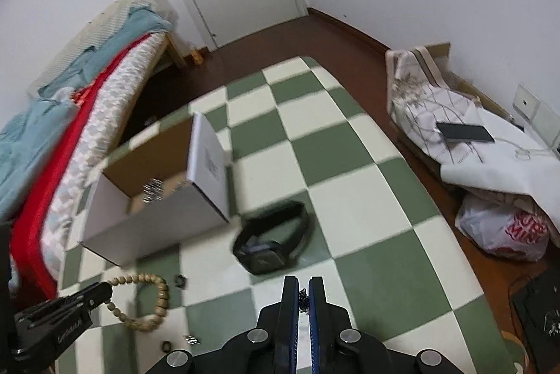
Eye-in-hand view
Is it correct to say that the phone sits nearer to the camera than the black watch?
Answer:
No.
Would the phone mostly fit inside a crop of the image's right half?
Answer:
Yes.
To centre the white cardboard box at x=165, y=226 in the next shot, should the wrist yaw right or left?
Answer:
Left.
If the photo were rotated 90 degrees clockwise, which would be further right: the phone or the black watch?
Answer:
The phone.
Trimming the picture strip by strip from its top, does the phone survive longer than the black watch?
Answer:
No.
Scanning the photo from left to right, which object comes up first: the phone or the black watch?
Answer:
The black watch.
